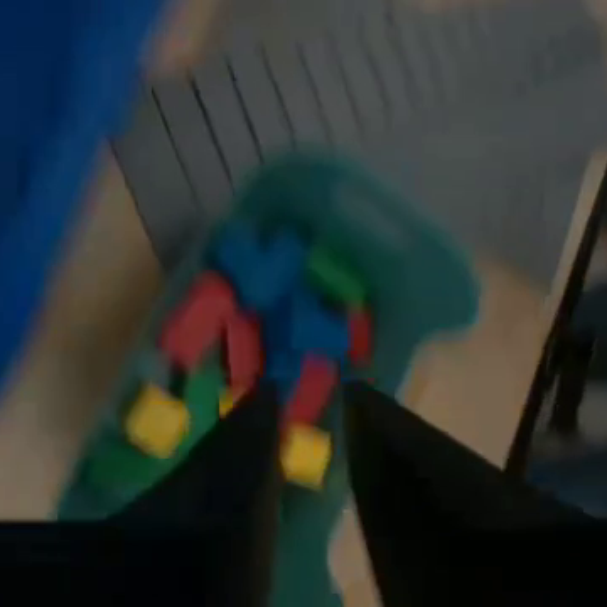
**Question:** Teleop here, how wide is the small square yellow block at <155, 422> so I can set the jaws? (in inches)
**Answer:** 1.5 inches.

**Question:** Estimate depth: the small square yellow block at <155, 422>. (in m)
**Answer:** 0.355 meters.

